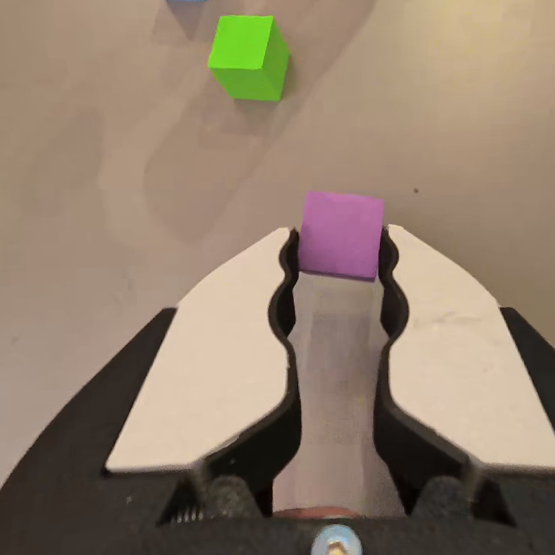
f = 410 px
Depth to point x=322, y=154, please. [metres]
0.19
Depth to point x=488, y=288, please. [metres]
0.16
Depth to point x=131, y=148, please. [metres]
0.22
